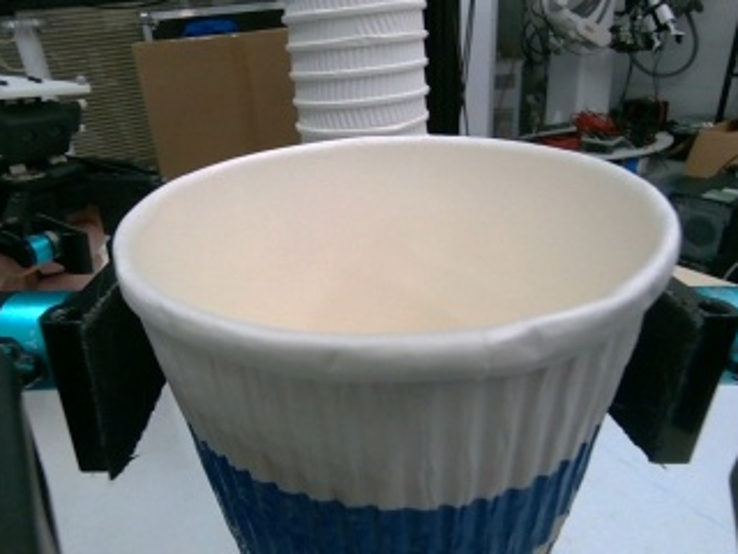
Prompt: How far into the scene is the surface at (676, 199), counting from the camera (centimetres)?
Response: 148.5

Prompt: Which one is closer to the lens, the surface at (439, 215) or the surface at (623, 478), in this image?
Response: surface at (439, 215)

Prompt: Camera distance of the surface at (676, 504) (centimetres)?
Response: 25.7

Prompt: Tell me the distance between the camera and the surface at (446, 79). I need it in centimetres.
Response: 137.8

Prompt: What is the Euclidean distance between the surface at (676, 199) and the surface at (676, 504) (centimetres)?
Response: 145.8

Prompt: What's the depth to the surface at (358, 236) (centimetres)?
Response: 10.3

Prompt: Under 600 centimetres from the camera, the surface at (734, 88)? (Y/N)
Response: Y.

Prompt: Find the distance between the surface at (734, 88) and the surface at (623, 478). I need it in centimetres.
Response: 346.2

